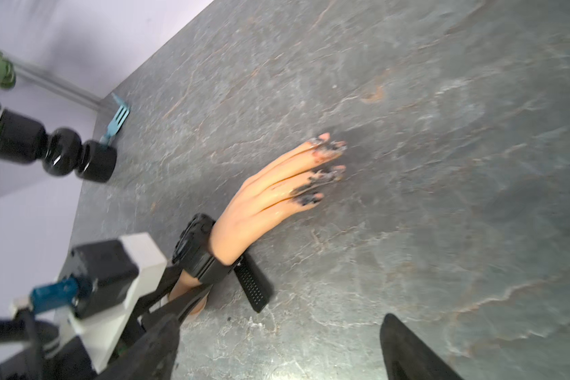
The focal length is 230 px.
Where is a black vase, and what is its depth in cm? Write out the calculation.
Location: (24, 143)
Opposite edges: (47, 172), (61, 128)
Span in pixels = √((61 - 47)² + (172 - 128)²) = 46 px
Physical span ≈ 9.2 cm
Distance from the camera = focal length · physical span / span in pixels = 230 · 9.2 / 46 = 46.0 cm
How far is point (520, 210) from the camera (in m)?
0.149
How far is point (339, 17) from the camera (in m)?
0.261
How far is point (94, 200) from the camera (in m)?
0.564
